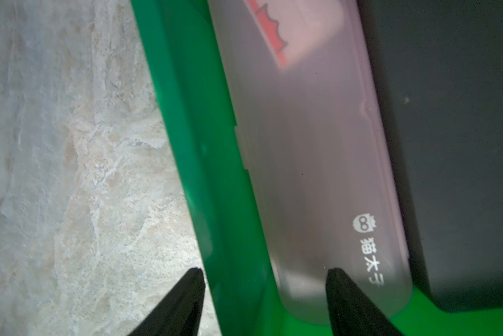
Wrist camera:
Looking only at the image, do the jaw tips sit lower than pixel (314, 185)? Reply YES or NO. YES
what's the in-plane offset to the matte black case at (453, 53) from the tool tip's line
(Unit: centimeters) Right: 8.2 centimeters, then up: 9.3 centimeters
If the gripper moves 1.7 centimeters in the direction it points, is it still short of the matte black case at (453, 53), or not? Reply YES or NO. YES
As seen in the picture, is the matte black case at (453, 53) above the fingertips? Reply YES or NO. YES
